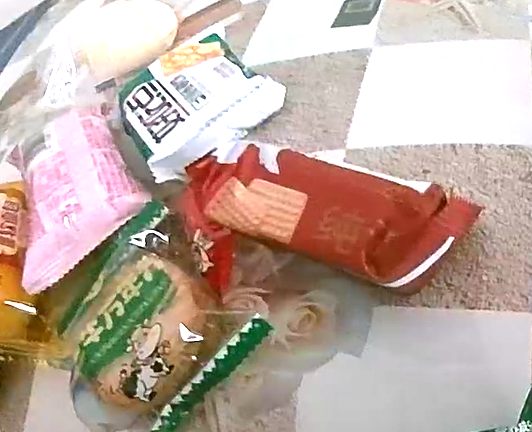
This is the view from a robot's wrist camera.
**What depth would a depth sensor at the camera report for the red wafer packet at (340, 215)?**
4.5 inches.

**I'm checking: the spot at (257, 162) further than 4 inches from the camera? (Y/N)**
Y.

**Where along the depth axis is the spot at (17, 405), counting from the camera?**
7.7 inches.

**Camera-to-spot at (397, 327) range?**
5.3 inches.

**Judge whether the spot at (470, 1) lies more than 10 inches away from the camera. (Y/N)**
N.

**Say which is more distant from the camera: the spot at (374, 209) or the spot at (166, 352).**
The spot at (166, 352).

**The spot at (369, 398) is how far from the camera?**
5.0 inches.

